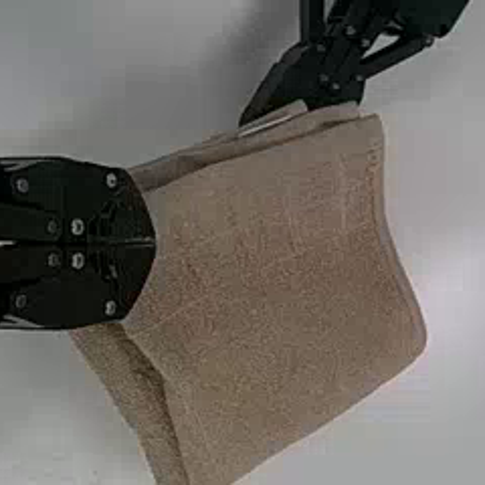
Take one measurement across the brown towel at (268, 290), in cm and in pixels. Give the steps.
Physical size ≈ 19.1 cm
Opposite edges: (89, 363), (391, 242)
Size in pixels = sqrt((391 - 89)^2 + (363 - 242)^2) = 325 px
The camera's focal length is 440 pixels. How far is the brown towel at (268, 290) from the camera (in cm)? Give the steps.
Depth = focal length * physical size / size in pixels = 440 * 19.1 / 325 = 25.9 cm
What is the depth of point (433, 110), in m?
0.35
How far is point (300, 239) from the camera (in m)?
0.26
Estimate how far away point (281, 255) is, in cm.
25.5
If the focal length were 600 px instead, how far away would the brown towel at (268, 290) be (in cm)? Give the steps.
Depth = focal length * physical size / size in pixels = 600 * 19.1 / 325 = 35.3 cm
